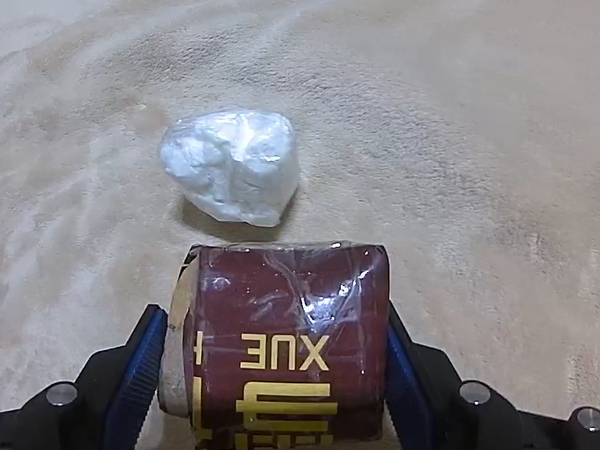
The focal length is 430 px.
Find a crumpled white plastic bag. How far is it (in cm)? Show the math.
Pixel: (232, 176)
Edge pixels: (161, 161), (299, 172)
Apparent size = sqrt((299 - 161)**2 + (172 - 161)**2) = 138 px
Physical size ~ 5.8 cm
Depth = focal length * physical size / apparent size = 430 * 5.8 / 138 = 18.1 cm
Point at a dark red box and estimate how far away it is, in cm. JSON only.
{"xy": [284, 358], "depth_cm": 9.5}
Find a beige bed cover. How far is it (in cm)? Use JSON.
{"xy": [476, 95], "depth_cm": 20.0}
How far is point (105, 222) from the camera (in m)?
0.195
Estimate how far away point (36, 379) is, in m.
0.158
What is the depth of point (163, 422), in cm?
14.7
